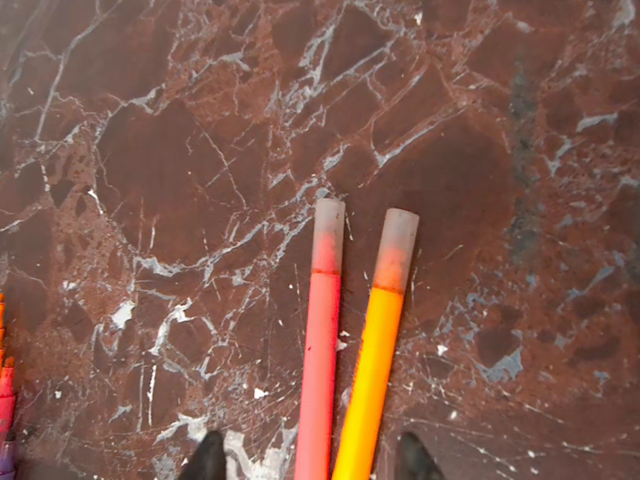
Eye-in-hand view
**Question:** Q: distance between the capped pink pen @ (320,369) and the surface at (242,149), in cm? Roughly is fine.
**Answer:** 13

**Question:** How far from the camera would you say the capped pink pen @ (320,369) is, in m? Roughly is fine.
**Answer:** 0.21

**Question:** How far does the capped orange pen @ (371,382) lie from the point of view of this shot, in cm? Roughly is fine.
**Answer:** 19

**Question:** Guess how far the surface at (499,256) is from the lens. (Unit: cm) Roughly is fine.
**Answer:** 19

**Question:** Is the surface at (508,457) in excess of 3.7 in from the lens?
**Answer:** yes

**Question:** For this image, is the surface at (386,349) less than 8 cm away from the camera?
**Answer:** no

